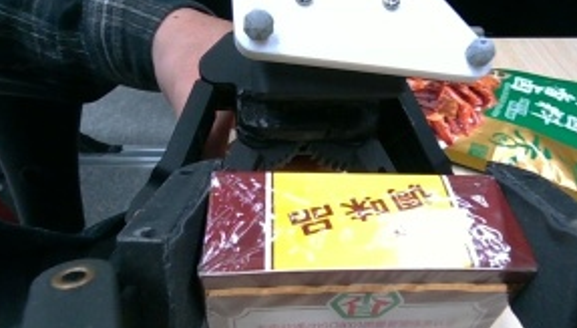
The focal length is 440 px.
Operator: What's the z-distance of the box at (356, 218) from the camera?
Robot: It's roughly 8 cm from the lens.
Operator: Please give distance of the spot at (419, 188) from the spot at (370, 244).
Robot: My estimate is 2 cm.
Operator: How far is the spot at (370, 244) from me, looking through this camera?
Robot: Approximately 7 cm.
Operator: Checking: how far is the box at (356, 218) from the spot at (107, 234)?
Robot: I get 34 cm.
